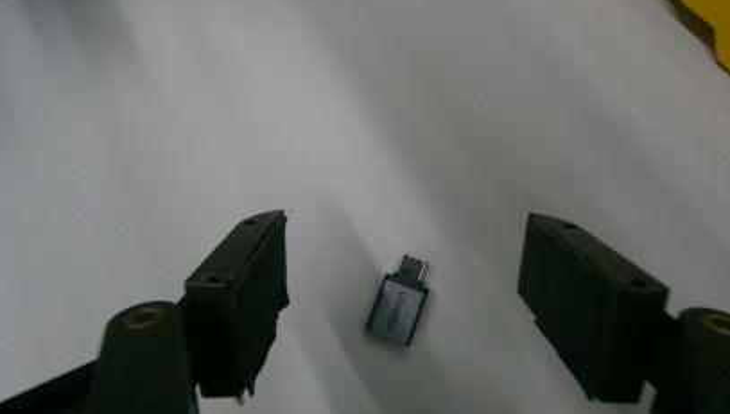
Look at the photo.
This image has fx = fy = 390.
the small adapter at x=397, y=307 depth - 12 centimetres
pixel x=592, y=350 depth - 7 centimetres
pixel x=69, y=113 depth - 16 centimetres
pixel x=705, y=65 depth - 15 centimetres
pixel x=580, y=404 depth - 11 centimetres
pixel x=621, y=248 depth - 13 centimetres
